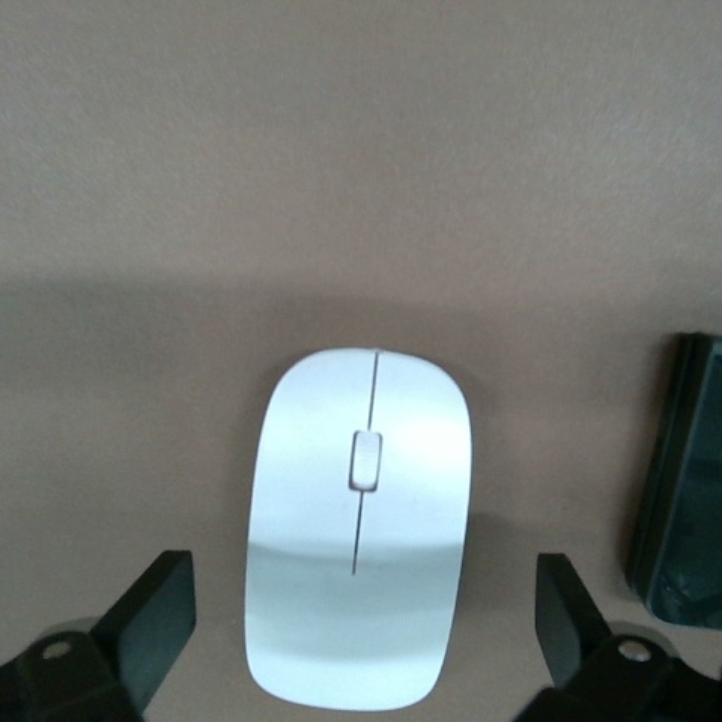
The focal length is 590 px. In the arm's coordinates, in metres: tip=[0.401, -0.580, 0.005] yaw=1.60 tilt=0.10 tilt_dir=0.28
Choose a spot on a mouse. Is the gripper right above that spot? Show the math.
Mouse: at (360, 543)
Where the gripper would land: (365, 587)
Gap right in the picture ≈ -0.001 m
Gap up in the picture ≈ 0.017 m
Picture right, in the arm's axes = (cos(yaw), sin(yaw)) = (cos(1.60), sin(1.60)) = (-0.029, 1.000)
Picture up, in the arm's axes = (-sin(yaw), cos(yaw)) = (-1.000, -0.029)
Move = gap right × picture right + gap up × picture up = -0.001 × (-0.029, 1.000) + 0.017 × (-1.000, -0.029) = (-0.017, -0.001) m
Goal = tip + move = (0.401, -0.580) + (-0.017, -0.001) = (0.384, -0.581) m
Length of the move = √((-0.017)² + (-0.001)²) = 0.017 m
Lined up (within 0.02 m)? 0.017 < 0.02, so yes
